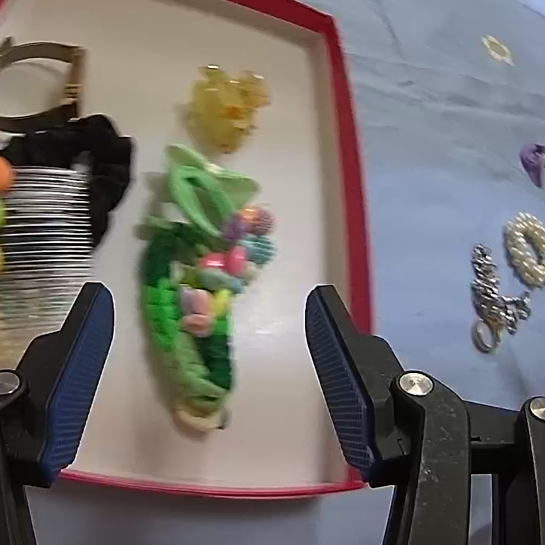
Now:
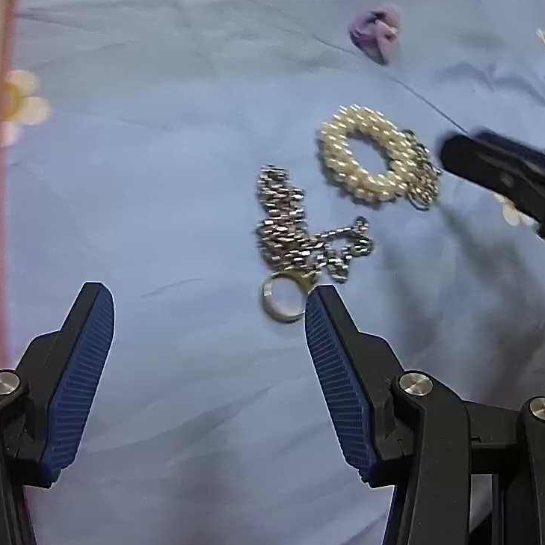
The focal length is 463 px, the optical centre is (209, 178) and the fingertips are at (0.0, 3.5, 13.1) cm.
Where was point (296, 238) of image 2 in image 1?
[492, 297]
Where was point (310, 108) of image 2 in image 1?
[499, 208]
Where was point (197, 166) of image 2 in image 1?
[441, 233]
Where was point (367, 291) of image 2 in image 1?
[523, 345]
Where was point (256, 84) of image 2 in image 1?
[470, 182]
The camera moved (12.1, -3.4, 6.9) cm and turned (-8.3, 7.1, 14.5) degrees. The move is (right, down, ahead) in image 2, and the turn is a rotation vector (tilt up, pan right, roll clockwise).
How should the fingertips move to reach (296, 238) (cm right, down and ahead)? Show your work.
Same point in image 1: (492, 297)
Lens distortion: too large to triangulate
Depth: about 21.4 cm
Right of the camera = (x - centre x) * depth / focal length = (296 - 209) * 21.4 / 463 = 4.0 cm
Down from the camera = (y - centre y) * depth / focal length = (238 - 178) * 21.4 / 463 = 2.8 cm
Offset = (right, down, depth) - fingertips = (4.0, 2.8, 21.4) - (0.0, 3.5, 13.1) = (4.0, -0.7, 8.3) cm
Between the fingers? no
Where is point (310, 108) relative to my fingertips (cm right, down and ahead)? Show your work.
Same point in image 1: (499, 208)
Lens distortion: too large to triangulate
Depth: about 25.8 cm
Right of the camera: about 5.8 cm
Down from the camera: about -4.0 cm
Offset = (right, down, depth) - fingertips = (5.8, -4.0, 25.8) - (0.0, 3.5, 13.1) = (5.8, -7.5, 12.7) cm
Between the fingers? no
